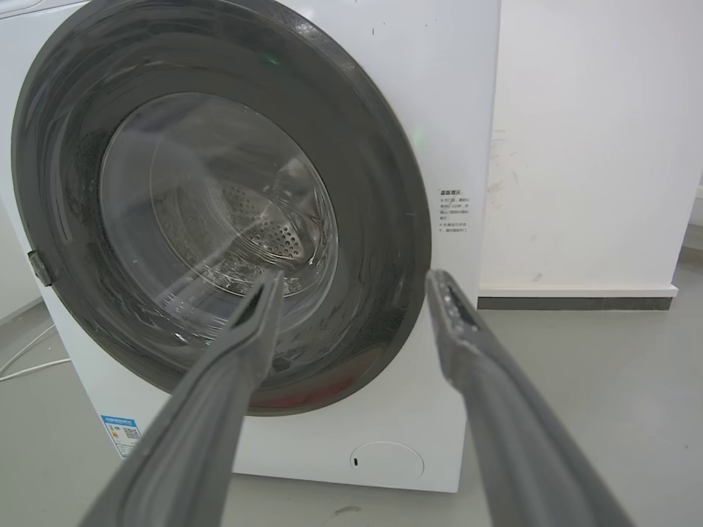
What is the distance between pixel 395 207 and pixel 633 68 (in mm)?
790

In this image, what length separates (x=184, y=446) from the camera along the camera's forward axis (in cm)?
6.4

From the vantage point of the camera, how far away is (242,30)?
0.299 m

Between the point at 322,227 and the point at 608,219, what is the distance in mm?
834

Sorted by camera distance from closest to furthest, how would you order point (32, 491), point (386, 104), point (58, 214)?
point (386, 104)
point (58, 214)
point (32, 491)

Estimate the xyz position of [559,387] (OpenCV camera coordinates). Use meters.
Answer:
(0.453, 0.271, 0.785)

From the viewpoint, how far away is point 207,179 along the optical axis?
457 millimetres

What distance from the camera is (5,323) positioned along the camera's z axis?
1.235 m

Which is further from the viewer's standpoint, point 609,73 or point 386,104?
point 609,73

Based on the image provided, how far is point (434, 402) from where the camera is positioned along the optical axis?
498mm

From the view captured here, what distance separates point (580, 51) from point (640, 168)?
1.021ft

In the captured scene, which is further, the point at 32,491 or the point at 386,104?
the point at 32,491

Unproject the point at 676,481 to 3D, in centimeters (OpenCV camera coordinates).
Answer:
(53.5, 35.9, 57.1)

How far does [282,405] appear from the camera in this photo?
46.9 cm

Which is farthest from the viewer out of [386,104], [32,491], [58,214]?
[32,491]

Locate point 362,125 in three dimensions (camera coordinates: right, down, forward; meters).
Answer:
(0.009, -0.120, 0.311)

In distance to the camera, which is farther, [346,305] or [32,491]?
[32,491]

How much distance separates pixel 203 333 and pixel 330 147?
1.035 ft

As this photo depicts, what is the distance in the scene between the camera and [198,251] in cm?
50.9

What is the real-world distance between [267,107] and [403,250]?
18.5 centimetres

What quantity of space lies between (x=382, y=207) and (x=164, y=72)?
24.8 cm

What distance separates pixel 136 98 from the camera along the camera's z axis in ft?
1.209

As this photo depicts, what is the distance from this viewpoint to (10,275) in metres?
1.128
